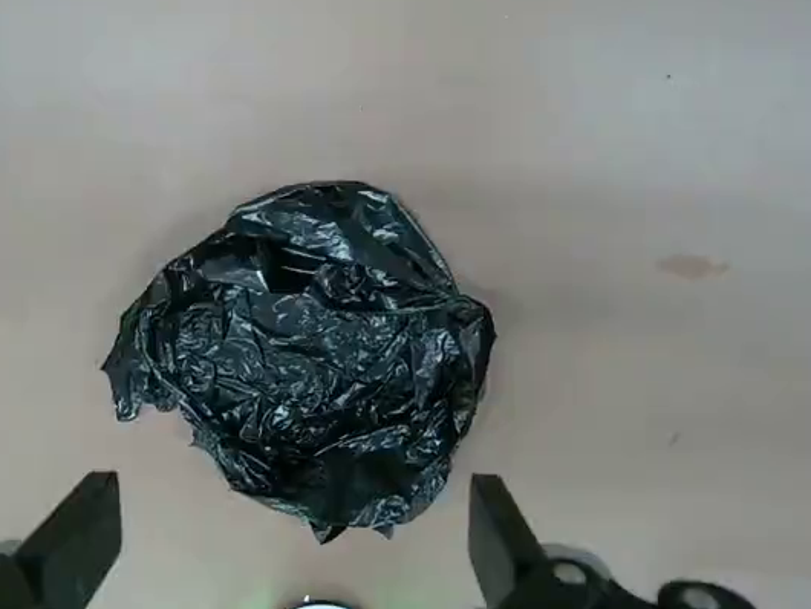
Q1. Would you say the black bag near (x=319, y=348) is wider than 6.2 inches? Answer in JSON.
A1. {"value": true}

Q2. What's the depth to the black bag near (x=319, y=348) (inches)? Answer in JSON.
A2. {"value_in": 24.6}

